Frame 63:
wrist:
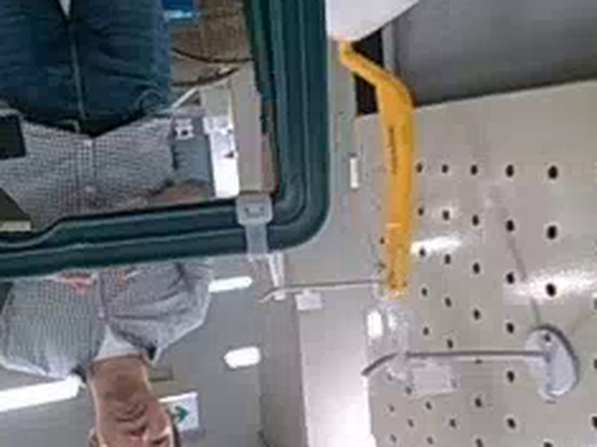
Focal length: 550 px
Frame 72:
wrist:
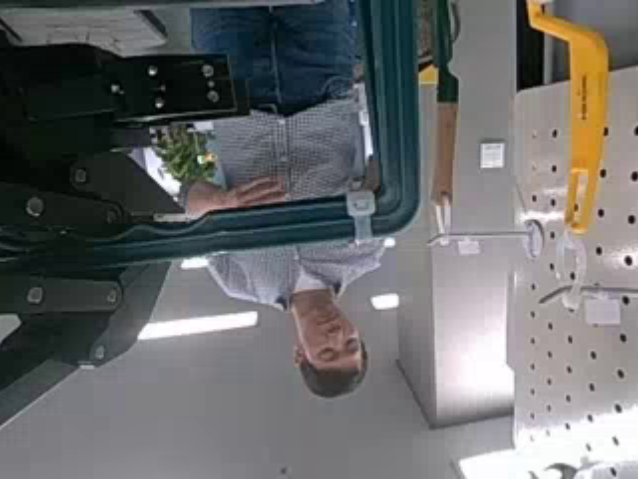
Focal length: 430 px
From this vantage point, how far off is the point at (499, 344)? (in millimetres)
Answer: ~2454 mm
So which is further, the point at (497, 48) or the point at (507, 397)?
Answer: the point at (507, 397)
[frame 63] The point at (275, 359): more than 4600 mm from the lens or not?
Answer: no
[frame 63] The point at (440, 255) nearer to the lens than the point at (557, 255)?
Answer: no
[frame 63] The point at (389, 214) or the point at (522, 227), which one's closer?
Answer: the point at (389, 214)
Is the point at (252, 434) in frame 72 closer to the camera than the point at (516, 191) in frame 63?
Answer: no
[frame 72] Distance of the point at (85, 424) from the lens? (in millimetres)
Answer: ~2961 mm
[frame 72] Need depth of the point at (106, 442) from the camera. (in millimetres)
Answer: ~2828 mm
